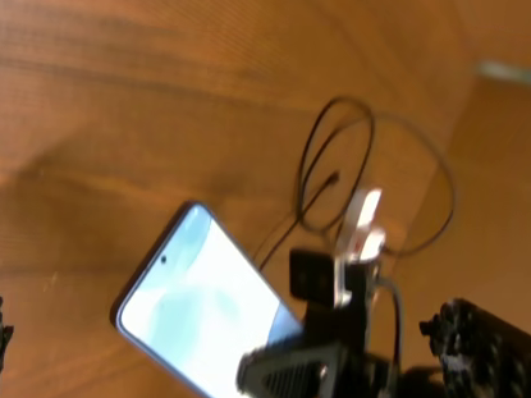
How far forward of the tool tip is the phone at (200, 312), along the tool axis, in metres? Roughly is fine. Still 0.09 m.
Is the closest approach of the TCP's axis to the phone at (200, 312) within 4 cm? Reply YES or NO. NO
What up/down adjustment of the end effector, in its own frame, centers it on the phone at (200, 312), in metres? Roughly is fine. It's 0.09 m down.
